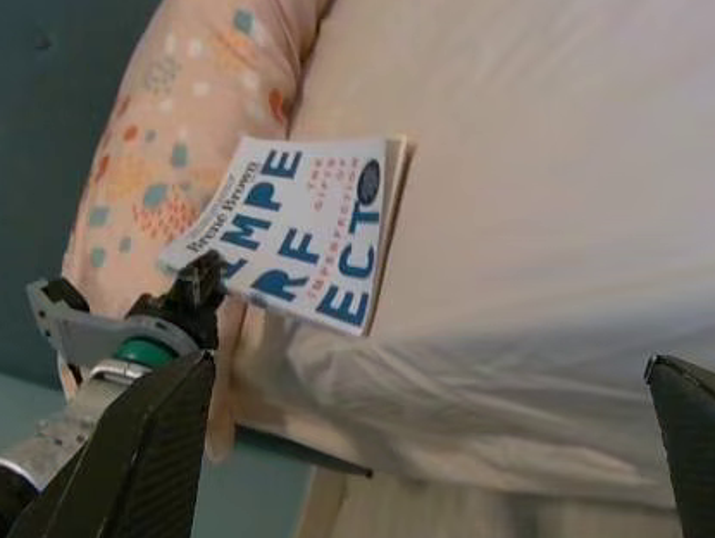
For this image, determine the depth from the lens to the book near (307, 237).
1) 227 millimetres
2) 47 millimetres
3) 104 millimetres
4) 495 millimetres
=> 4) 495 millimetres
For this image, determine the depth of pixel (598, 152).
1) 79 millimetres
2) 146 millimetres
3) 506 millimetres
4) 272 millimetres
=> 4) 272 millimetres
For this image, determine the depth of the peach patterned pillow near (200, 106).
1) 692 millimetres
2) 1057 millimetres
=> 1) 692 millimetres
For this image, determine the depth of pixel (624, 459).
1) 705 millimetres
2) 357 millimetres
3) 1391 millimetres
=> 2) 357 millimetres
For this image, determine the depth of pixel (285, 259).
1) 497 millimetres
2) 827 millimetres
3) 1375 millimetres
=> 1) 497 millimetres
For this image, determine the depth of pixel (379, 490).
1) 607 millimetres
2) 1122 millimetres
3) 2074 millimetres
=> 2) 1122 millimetres
